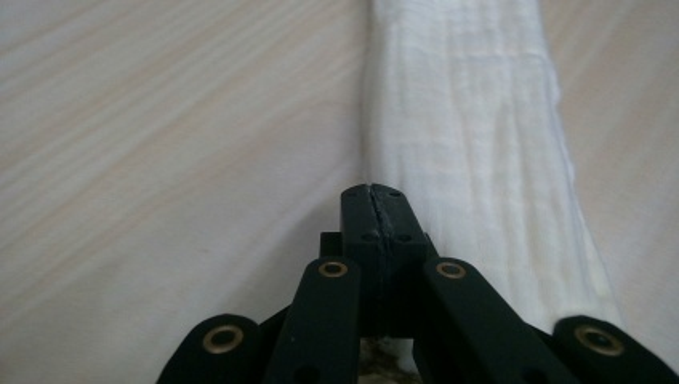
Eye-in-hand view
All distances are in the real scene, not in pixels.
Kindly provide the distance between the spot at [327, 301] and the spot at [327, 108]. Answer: about 9.1 centimeters
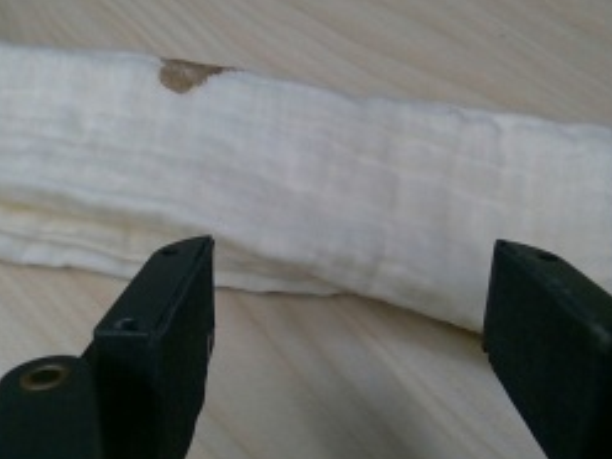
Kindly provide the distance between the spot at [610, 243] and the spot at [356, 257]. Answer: about 7.5 centimeters
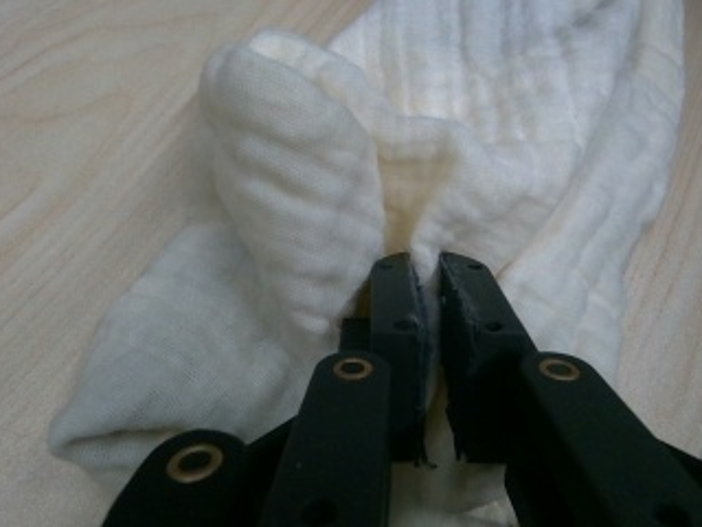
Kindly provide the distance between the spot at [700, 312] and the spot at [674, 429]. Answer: about 3.5 centimeters
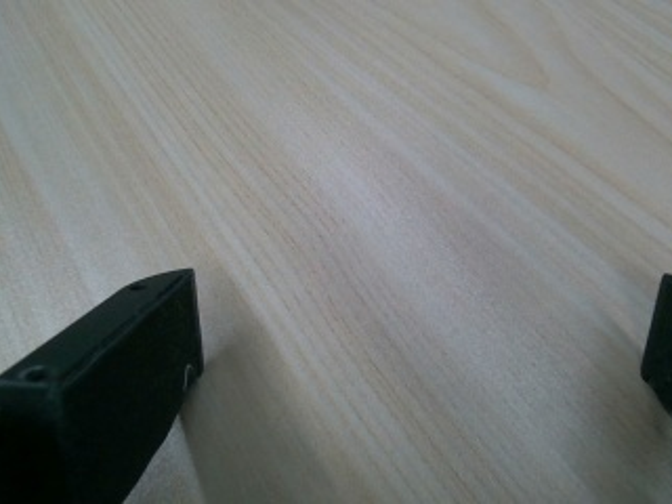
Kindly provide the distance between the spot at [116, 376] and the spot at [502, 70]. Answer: about 12.7 centimeters
